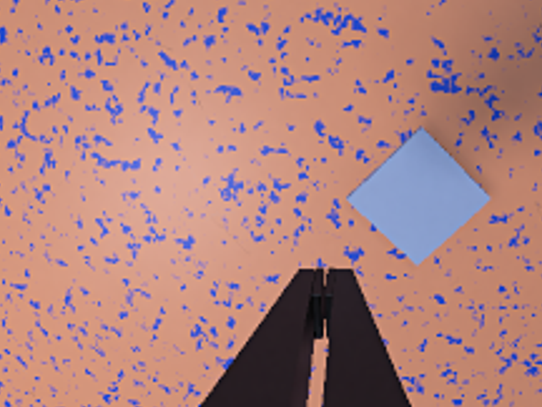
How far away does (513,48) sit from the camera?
0.192m

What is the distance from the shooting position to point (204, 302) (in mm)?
258

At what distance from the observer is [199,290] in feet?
0.840

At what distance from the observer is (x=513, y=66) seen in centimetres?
19.4

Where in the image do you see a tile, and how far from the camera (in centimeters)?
(417, 197), 21.6 centimeters

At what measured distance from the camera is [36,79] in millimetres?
236

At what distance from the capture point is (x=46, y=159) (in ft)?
0.816
